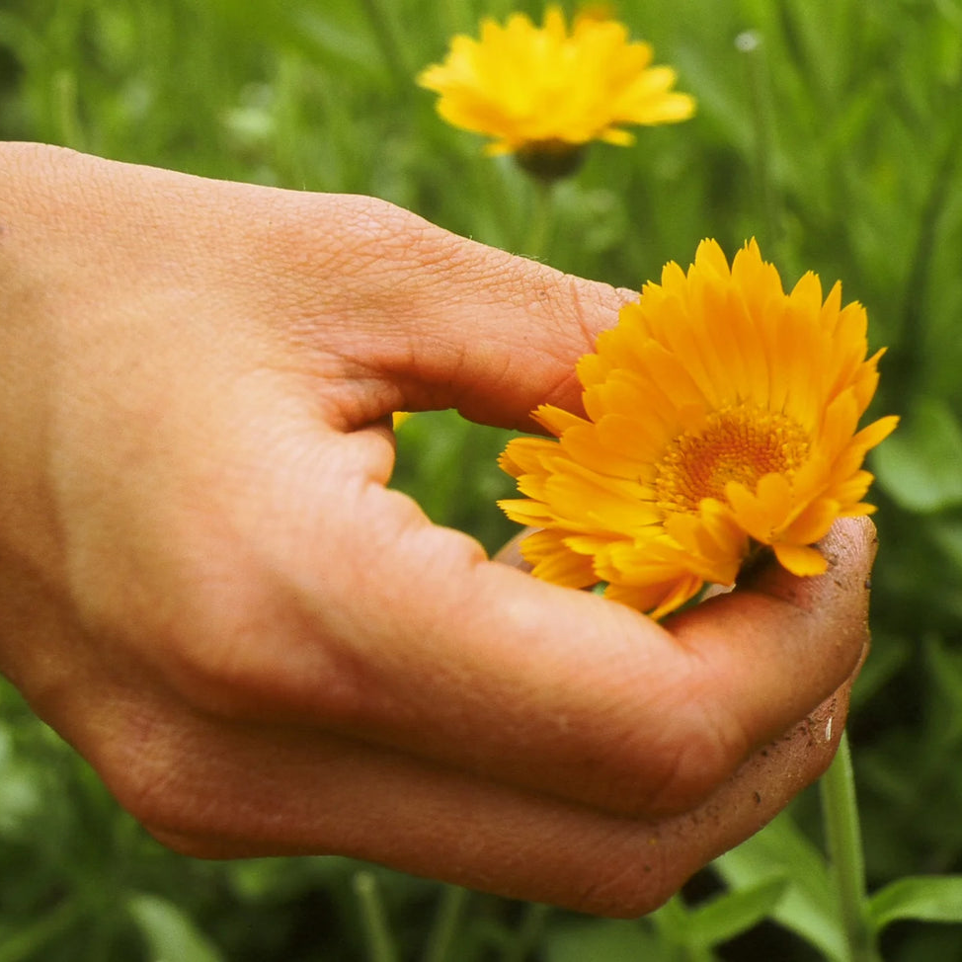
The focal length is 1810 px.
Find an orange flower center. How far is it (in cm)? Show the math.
Pixel: (727, 455)
Endpoints: (651, 486), (800, 427)
Span in the image = sqrt((800 - 651)**2 + (486 - 427)**2) = 160 px
True span ~ 2.4 cm
Depth = focal length * true span / span in the image = 1810 * 2.4 / 160 = 27.1 cm
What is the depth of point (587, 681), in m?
0.229
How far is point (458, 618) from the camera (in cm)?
23.0
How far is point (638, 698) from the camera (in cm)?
23.0
